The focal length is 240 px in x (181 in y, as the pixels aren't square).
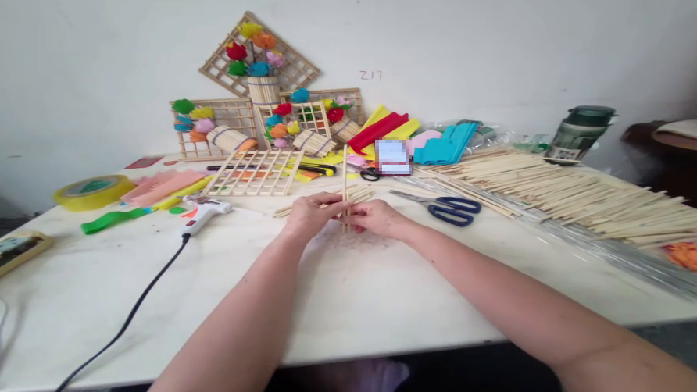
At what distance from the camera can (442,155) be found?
0.600 meters

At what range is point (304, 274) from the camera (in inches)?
13.57

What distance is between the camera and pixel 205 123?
0.608 metres

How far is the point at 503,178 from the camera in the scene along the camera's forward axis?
0.511 m

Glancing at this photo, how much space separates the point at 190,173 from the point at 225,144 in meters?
0.142

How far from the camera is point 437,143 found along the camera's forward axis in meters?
0.659

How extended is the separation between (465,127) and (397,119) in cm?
19.6

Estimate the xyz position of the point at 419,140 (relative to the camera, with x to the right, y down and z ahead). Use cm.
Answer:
(19.8, -20.4, 66.5)

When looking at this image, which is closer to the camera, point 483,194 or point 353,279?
point 353,279

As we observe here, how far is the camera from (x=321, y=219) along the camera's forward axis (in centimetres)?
33.9

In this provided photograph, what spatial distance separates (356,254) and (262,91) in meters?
0.581

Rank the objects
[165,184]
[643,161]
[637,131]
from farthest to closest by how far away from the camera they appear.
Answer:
[643,161], [637,131], [165,184]

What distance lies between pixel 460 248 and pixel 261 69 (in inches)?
26.10

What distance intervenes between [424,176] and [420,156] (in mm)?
101

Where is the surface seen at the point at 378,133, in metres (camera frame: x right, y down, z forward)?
(0.081, -0.224, 0.637)

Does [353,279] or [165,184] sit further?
[165,184]

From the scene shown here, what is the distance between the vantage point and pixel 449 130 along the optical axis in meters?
0.713

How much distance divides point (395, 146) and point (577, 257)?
0.436 metres

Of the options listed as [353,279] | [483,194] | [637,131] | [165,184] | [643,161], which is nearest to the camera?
[353,279]

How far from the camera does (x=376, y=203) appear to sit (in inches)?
14.55

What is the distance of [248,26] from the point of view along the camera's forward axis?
51.1 cm

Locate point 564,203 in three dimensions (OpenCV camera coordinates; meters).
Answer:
(0.377, 0.017, 0.433)

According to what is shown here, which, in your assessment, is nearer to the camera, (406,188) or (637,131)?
(406,188)
